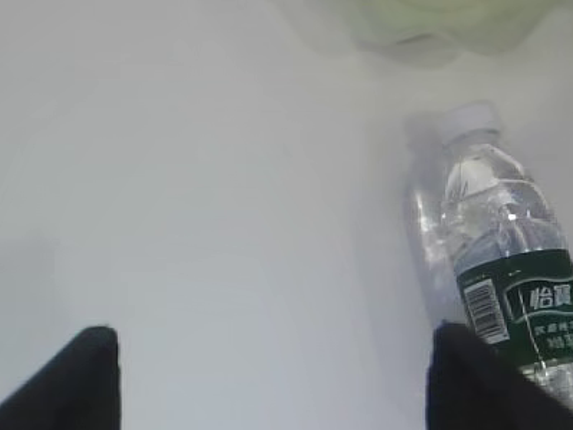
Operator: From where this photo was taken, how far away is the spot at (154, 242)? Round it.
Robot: As far as I can tell, the spot at (154, 242) is 44 centimetres from the camera.
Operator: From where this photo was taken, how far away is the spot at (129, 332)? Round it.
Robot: As far as I can tell, the spot at (129, 332) is 42 centimetres from the camera.
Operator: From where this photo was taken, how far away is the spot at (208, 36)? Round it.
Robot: As far as I can tell, the spot at (208, 36) is 48 centimetres from the camera.
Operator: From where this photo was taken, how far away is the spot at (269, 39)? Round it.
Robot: As far as I can tell, the spot at (269, 39) is 48 centimetres from the camera.
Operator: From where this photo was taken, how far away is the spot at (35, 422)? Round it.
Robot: As far as I can tell, the spot at (35, 422) is 9 centimetres from the camera.
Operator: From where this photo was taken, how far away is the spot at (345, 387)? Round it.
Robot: As far as I can tell, the spot at (345, 387) is 41 centimetres from the camera.
